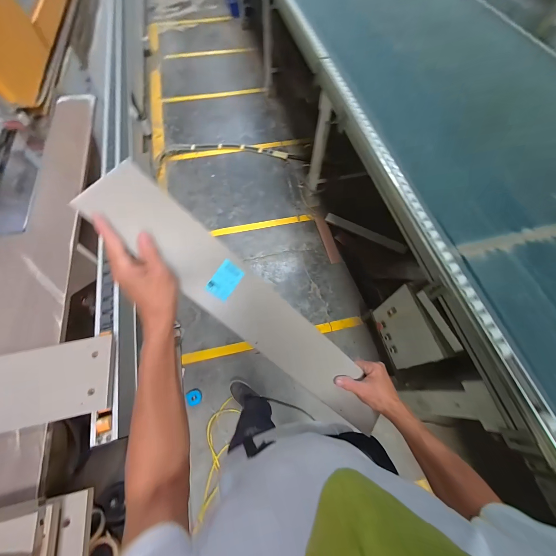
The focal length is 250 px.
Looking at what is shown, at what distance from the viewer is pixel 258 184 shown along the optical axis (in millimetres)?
2025

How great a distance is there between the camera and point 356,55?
183.7 cm

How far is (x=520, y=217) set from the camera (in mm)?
893

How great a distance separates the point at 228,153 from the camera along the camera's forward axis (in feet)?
6.94

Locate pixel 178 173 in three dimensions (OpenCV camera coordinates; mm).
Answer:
(-842, -882, 2078)

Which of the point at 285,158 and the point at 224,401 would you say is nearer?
the point at 224,401

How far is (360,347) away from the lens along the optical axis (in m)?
1.47

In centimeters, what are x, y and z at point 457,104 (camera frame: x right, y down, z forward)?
(98.2, -94.9, 135.0)

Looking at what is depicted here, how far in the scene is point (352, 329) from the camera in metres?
1.52

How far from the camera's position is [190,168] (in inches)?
82.79

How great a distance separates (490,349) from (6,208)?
1.59m

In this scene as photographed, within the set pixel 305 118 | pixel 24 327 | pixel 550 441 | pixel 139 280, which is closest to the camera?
pixel 139 280

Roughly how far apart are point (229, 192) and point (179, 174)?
1.516ft

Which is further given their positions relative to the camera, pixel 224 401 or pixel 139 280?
pixel 224 401

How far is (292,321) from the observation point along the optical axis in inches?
17.40

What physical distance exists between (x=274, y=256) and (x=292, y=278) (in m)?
0.23

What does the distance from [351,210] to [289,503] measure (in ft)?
5.98

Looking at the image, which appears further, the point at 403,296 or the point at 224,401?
the point at 224,401

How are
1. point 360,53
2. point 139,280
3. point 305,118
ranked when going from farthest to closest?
point 305,118 → point 360,53 → point 139,280

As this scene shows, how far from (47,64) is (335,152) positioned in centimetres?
149.7

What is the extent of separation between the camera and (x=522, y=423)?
2.046 ft

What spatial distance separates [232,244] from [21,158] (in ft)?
3.64

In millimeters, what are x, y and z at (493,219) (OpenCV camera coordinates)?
(811, -221, 927)
